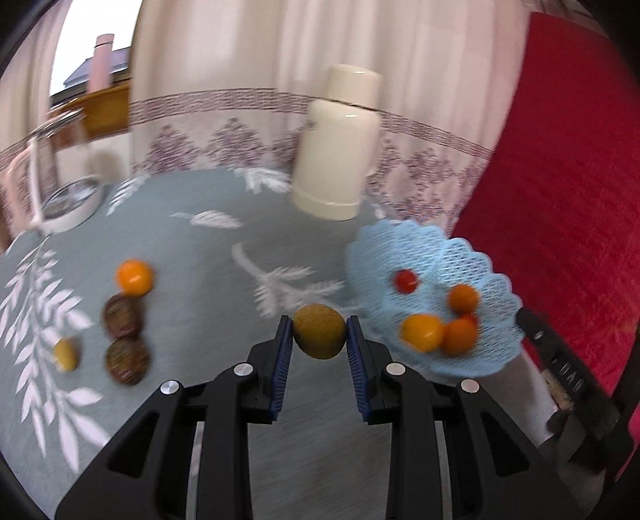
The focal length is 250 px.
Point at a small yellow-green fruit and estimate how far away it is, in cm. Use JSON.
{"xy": [319, 327], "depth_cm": 11.2}
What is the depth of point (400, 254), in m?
0.303
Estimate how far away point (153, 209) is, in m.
0.317
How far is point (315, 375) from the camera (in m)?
0.183
